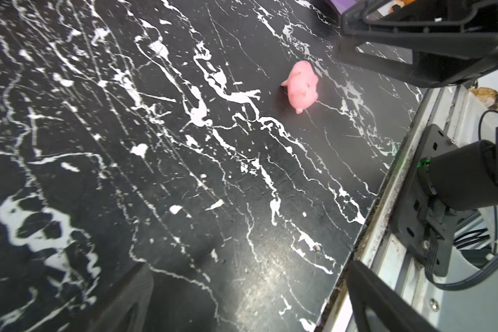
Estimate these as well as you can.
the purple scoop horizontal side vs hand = right
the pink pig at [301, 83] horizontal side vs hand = right
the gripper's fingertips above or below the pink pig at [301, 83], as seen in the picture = below
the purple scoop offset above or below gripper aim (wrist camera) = 13.5 cm up
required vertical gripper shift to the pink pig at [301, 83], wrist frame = 4.7 cm up
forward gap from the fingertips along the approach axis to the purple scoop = 35.6 cm
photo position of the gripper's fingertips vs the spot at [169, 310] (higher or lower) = higher
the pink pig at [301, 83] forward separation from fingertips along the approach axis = 16.7 cm
